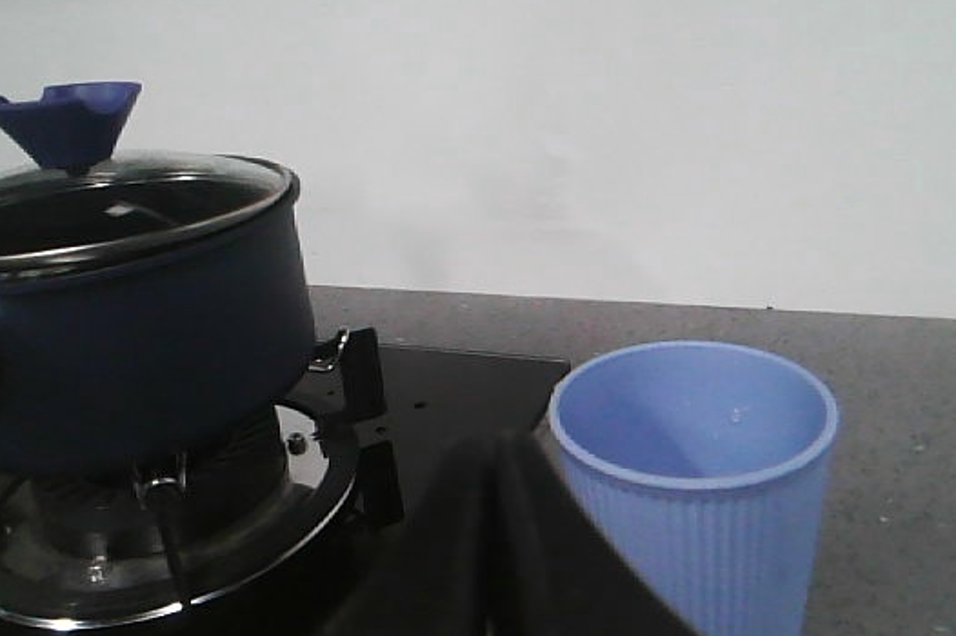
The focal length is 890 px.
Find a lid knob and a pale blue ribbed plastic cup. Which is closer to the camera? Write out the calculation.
Lid knob: at (69, 129), depth ≈ 34.9 cm
Pale blue ribbed plastic cup: at (695, 442), depth ≈ 30.2 cm
Depths: 30.2 < 34.9
Closer to the camera: pale blue ribbed plastic cup
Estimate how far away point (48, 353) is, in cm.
31.0
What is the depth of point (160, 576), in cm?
35.5
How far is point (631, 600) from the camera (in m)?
0.075
